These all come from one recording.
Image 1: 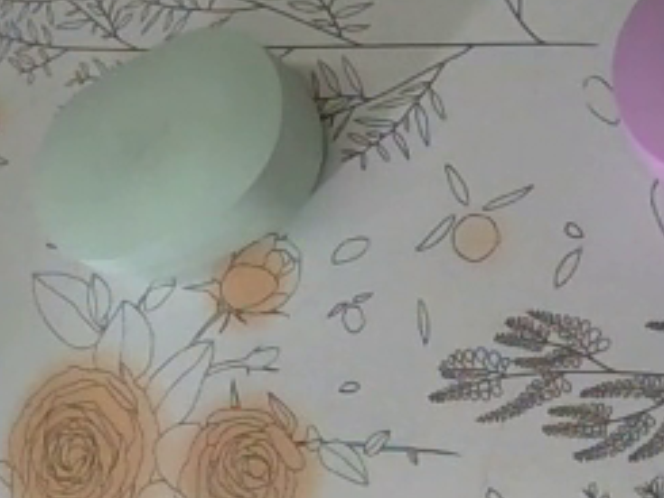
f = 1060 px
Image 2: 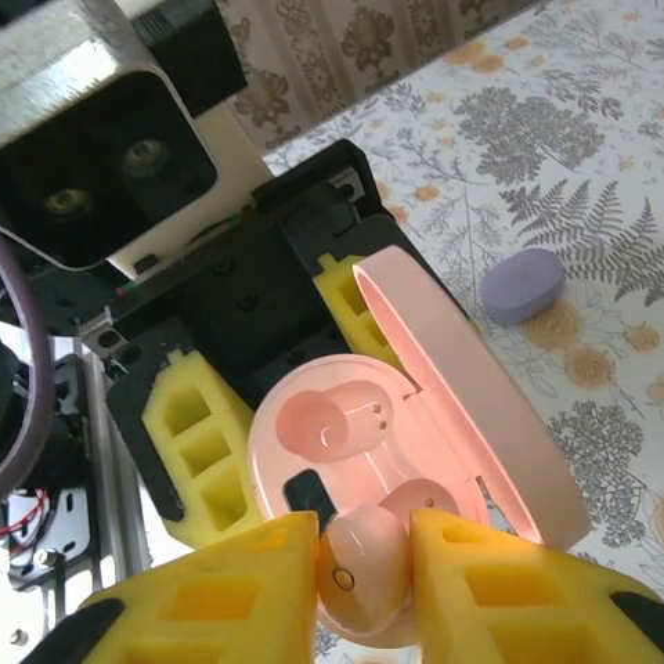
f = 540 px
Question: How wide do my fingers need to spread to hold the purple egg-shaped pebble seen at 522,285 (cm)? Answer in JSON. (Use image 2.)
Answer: {"estimate_cm": 6.0}

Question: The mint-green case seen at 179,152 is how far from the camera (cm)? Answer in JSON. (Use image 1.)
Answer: {"estimate_cm": 20.1}

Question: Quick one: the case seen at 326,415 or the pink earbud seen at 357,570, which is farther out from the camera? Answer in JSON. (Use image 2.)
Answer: {"estimate": "case"}

